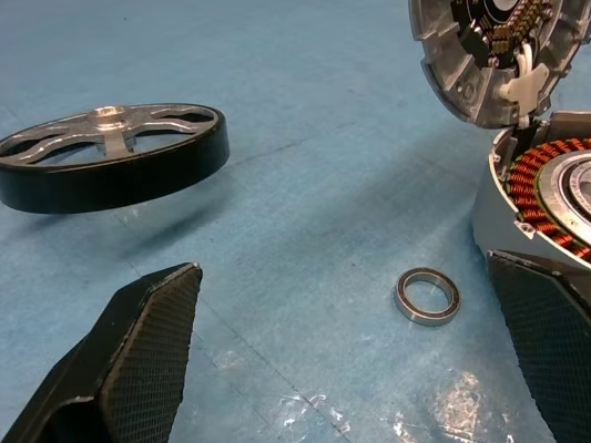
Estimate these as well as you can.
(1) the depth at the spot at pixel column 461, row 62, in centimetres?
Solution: 13.7
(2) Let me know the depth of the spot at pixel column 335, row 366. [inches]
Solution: 5.0
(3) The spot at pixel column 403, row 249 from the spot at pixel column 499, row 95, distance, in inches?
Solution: 2.5
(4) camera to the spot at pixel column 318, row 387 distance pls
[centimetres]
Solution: 12.3
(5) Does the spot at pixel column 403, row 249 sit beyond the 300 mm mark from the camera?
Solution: no
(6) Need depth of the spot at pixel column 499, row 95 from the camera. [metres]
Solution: 0.149
